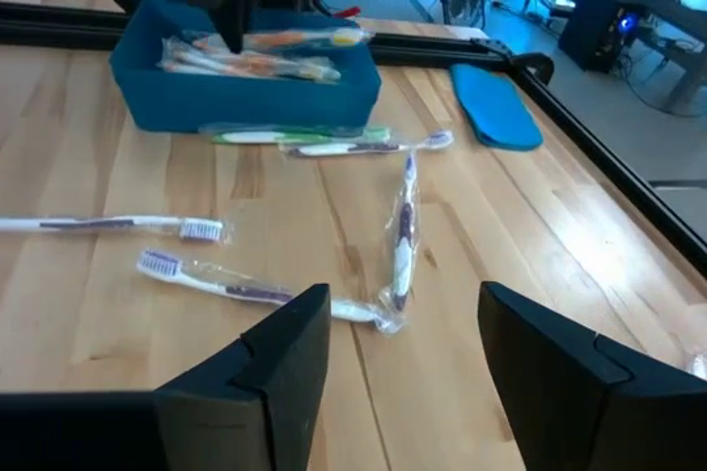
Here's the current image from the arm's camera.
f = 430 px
1. How big is the gap between the gripper tips and the toothbrush seen at (199, 229)? Round it. Answer in a sentence.
The gap between the jaw tips and the toothbrush seen at (199, 229) is about 27 centimetres.
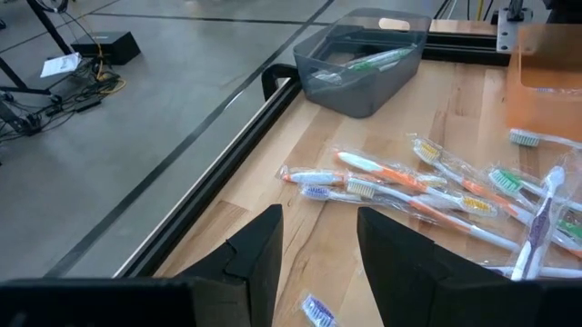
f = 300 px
2. How big is the gap between the gripper tips and the grey bin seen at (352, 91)? Round it. Answer in a sentence.
The gap between the jaw tips and the grey bin is about 33 centimetres.
